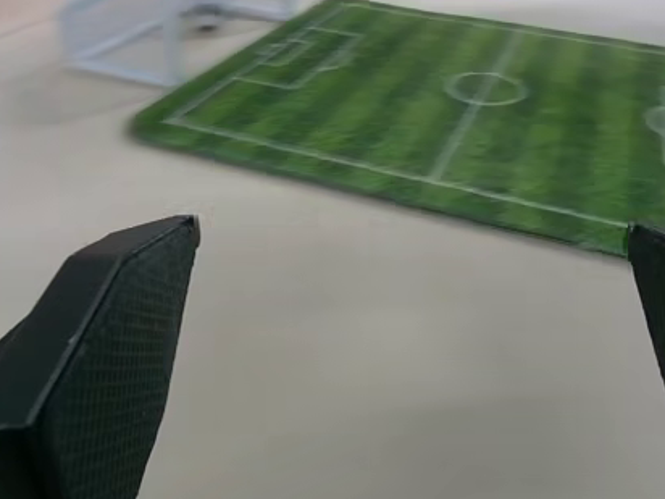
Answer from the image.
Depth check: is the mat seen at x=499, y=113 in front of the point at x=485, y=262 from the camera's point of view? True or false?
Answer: false
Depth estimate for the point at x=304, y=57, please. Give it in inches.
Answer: Its depth is about 11.5 in.
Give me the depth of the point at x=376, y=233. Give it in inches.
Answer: Maybe 7.4 in.
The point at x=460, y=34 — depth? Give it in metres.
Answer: That's 0.320 m.
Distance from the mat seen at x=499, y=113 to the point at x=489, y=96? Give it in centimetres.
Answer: Roughly 1.8 cm in a straight line.
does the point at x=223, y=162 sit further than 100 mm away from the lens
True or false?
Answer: true
